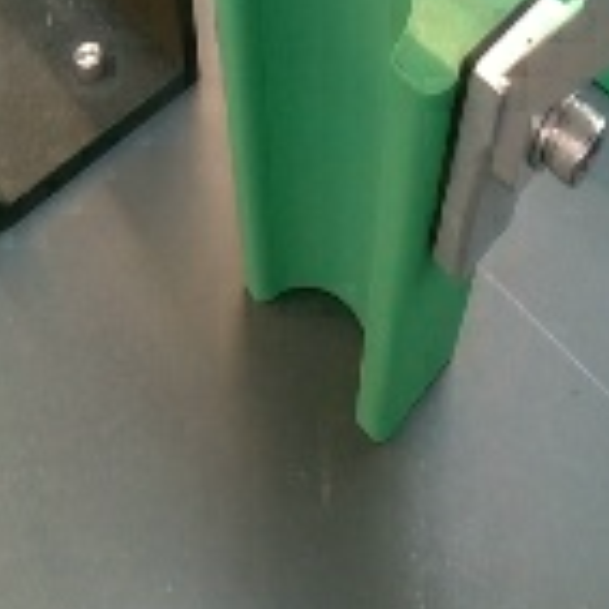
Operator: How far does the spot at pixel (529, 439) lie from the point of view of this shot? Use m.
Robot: 0.190 m, roughly.
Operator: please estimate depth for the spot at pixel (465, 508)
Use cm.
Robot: The spot at pixel (465, 508) sits about 18.1 cm away.
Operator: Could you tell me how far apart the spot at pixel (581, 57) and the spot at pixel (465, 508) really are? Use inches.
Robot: Roughly 4.3 in in a straight line.
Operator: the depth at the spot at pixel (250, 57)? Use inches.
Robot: The depth is 6.0 in.
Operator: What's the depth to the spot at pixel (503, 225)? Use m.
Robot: About 0.137 m from the camera.
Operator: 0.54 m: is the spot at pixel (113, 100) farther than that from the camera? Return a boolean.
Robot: false
